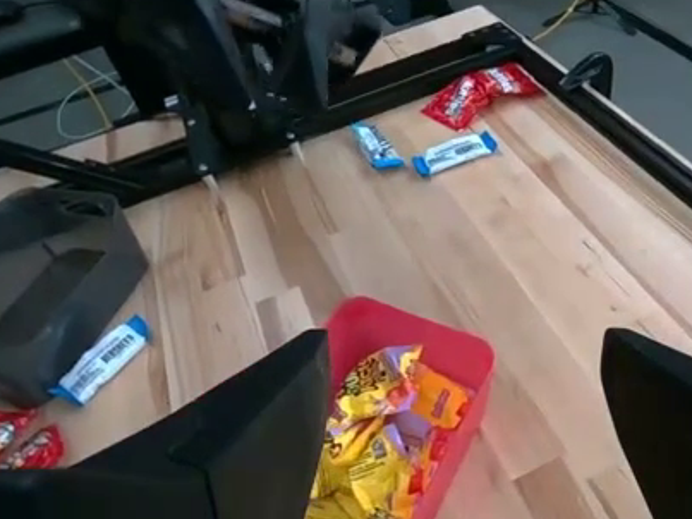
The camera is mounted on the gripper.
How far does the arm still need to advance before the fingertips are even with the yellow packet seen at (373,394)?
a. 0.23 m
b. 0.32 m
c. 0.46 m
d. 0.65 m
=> a
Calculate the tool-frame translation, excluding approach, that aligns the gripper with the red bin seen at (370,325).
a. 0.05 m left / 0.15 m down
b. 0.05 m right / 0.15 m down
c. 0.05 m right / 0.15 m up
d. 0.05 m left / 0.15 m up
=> a
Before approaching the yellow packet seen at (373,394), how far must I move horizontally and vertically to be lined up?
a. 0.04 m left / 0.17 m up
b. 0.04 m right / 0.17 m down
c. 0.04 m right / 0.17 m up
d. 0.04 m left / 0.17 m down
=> d
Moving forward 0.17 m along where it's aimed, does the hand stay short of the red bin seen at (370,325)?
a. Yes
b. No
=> a
